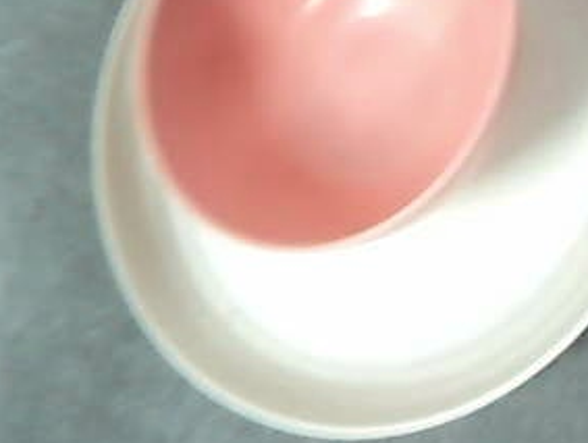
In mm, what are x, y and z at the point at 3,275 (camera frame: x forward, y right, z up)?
(394, -121, -23)

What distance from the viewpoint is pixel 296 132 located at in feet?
1.065

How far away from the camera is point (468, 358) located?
0.287 m

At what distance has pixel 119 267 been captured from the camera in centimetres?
33.8

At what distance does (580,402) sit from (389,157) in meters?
0.099

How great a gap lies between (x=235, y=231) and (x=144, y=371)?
0.335 ft

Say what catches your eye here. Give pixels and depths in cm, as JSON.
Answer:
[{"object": "plate", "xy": [478, 294], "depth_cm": 29.3}, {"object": "bowl", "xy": [329, 38], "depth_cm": 32.8}]

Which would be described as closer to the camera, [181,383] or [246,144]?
[246,144]

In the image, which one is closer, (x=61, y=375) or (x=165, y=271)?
(x=165, y=271)

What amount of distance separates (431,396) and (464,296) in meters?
0.034

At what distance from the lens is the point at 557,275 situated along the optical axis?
0.279 meters

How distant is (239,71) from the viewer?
32.3 centimetres

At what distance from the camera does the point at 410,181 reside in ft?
0.954

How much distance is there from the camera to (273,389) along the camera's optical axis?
0.314 metres

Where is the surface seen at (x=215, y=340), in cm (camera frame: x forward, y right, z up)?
(32.9, -2.8, -4.2)

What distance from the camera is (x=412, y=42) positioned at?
31.4 centimetres

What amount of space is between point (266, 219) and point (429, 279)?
58 mm
